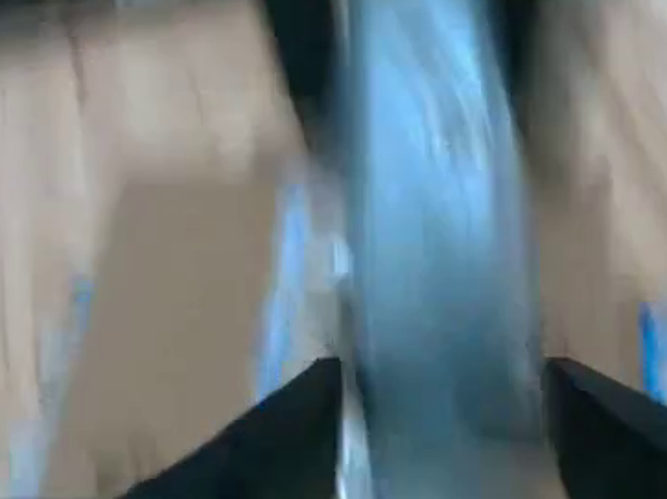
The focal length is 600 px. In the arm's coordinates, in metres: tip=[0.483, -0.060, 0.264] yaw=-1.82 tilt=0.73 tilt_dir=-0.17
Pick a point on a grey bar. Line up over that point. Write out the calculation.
Grey bar: pixel (430, 299)
Spot straight below the gripper: (451, 395)
Offset right in the picture: about -0.004 m
Offset up in the picture: about 0.019 m
Picture right, in the arm's axes = (cos(yaw), sin(yaw)) = (cos(-1.82), sin(-1.82)) = (-0.247, -0.969)
Picture up, in the arm's axes = (-sin(yaw), cos(yaw)) = (0.969, -0.247)
Move = offset right * picture right + offset up * picture up = -0.004 * (-0.247, -0.969) + 0.019 * (0.969, -0.247) = (0.019, -0.001) m
New position = tip + move = (0.483, -0.060) + (0.019, -0.001) = (0.502, -0.061) m
Length of the move = sqrt(0.019^2 + (-0.001)^2) = 0.019 m
Lined up to begin with (within 0.02 m)? 0.019 < 0.02, so yes
